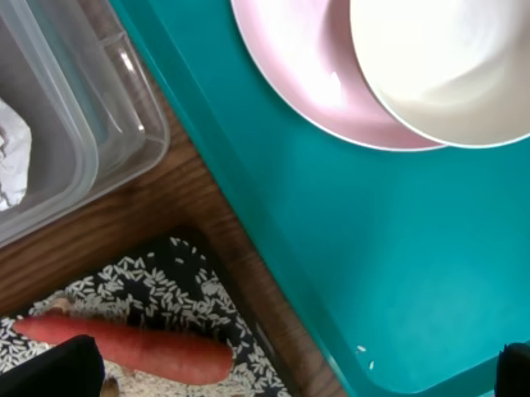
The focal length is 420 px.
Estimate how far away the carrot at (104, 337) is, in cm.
25.3
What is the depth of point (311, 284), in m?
0.266
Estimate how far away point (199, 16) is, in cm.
22.4
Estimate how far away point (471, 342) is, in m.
0.280
